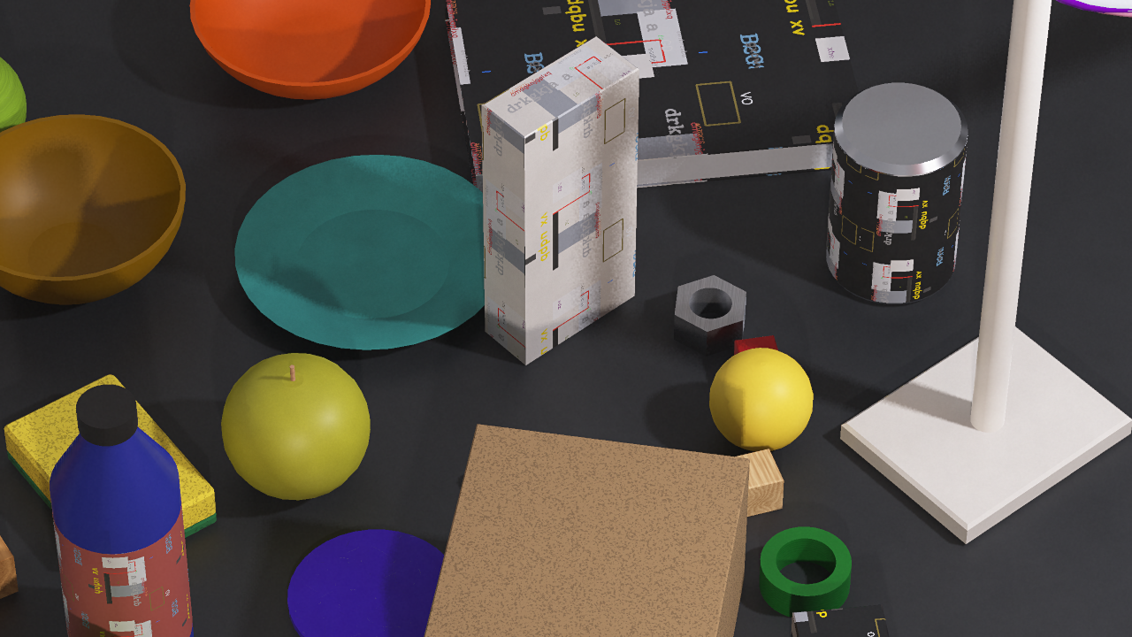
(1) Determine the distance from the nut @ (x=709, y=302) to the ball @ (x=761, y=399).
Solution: 0.12 m
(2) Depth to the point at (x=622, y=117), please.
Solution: 2.35 m
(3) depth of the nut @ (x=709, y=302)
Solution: 2.45 m
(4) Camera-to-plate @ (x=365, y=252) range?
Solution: 2.48 m
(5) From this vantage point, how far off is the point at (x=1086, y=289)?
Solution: 2.47 m
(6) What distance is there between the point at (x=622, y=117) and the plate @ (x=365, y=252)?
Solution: 0.21 m
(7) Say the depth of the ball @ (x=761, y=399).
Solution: 2.34 m
